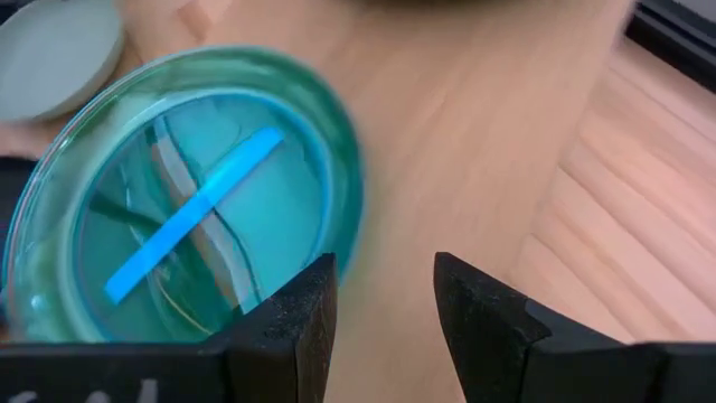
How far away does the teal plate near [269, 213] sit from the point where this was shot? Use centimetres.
15.9
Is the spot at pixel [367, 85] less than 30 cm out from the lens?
Yes.
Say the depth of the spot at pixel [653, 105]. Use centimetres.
29.9
